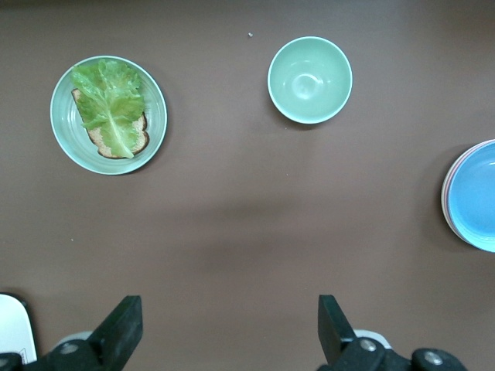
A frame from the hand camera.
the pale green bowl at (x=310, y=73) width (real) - 13 cm
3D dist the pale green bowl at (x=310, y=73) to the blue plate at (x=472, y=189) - 36 cm
